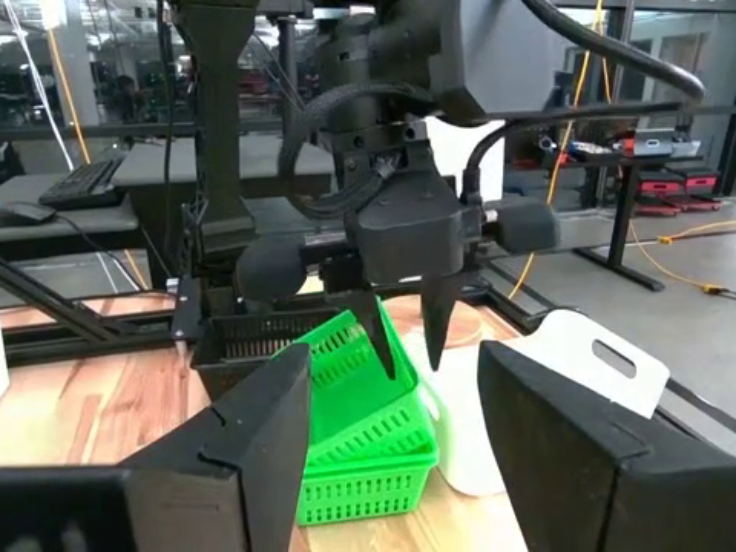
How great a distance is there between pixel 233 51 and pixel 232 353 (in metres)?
0.327

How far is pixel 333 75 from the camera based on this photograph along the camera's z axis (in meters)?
0.288

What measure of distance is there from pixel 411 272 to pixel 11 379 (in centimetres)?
50.9

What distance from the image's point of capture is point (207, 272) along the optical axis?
59.2 centimetres

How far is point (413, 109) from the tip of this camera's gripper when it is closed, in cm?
20.7

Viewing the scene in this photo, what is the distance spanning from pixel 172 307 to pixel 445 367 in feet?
1.387

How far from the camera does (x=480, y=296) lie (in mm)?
705

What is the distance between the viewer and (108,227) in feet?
2.928

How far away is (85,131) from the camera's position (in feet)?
10.058

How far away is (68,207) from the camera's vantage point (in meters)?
0.942

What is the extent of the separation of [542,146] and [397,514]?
2.192 meters

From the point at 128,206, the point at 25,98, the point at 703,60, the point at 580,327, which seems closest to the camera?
the point at 580,327

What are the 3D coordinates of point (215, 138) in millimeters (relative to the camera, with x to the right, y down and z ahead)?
(-159, -143, 511)

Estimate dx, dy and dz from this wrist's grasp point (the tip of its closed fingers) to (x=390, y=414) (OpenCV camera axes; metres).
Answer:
(0.007, 0.076, 0.230)

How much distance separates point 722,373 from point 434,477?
2146 millimetres

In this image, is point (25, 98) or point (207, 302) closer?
point (207, 302)

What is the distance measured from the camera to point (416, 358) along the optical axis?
1.463 ft

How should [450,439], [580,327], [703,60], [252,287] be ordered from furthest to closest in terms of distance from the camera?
[703,60], [580,327], [450,439], [252,287]

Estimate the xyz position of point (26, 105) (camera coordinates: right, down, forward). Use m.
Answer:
(-2.092, -1.046, 2.946)

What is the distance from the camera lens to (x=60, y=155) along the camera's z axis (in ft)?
10.097

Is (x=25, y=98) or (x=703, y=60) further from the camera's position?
(x=703, y=60)

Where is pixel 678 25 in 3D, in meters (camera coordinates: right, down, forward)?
(2.380, -1.926, 3.842)

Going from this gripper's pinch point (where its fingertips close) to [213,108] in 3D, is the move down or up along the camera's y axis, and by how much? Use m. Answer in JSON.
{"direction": "up", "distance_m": 0.189}

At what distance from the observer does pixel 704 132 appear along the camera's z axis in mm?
4313

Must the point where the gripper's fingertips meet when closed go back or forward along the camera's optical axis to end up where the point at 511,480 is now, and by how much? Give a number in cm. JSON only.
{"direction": "back", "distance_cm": 2.0}

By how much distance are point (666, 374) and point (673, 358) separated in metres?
2.064
